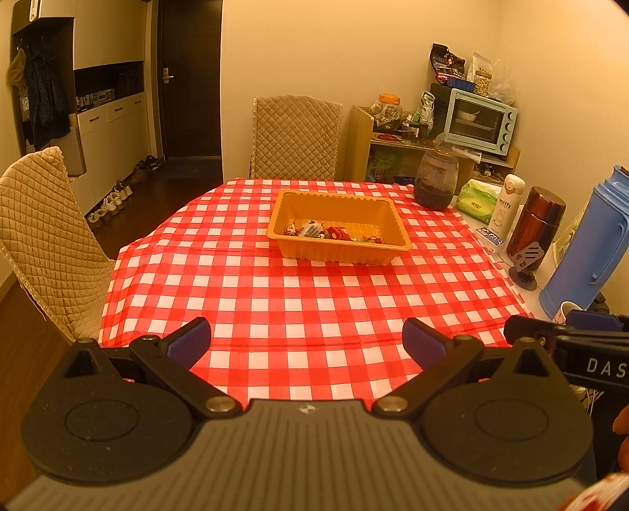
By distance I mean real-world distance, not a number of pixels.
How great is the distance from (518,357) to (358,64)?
166.9 cm

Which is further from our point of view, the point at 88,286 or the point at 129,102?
the point at 129,102

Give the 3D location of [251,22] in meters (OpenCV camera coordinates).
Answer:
(-0.292, -1.202, 1.198)

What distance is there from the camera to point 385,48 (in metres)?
1.304

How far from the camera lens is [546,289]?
49.8 cm

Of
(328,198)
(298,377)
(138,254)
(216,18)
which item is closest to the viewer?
(298,377)

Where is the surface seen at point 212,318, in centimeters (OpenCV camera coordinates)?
(-15.1, 11.3, 44.5)

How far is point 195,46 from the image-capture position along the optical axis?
7.937 feet

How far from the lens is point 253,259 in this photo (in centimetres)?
57.3

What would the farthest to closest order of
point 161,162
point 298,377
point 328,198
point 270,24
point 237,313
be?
1. point 161,162
2. point 270,24
3. point 328,198
4. point 237,313
5. point 298,377

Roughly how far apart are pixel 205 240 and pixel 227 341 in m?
0.272

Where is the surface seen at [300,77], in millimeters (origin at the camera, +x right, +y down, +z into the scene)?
(-36, -923, 1393)

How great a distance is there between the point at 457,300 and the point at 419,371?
19.6 centimetres

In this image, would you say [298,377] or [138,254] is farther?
[138,254]

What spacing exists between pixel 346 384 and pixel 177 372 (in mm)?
343

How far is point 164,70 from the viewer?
2542mm

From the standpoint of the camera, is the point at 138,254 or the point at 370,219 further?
the point at 370,219

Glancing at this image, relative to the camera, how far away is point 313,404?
61mm

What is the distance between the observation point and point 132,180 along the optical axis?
2.481 meters

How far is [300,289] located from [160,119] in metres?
3.260

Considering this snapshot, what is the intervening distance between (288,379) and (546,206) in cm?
67.6

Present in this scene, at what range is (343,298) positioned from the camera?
505 millimetres

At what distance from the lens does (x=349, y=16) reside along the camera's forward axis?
119.9 centimetres
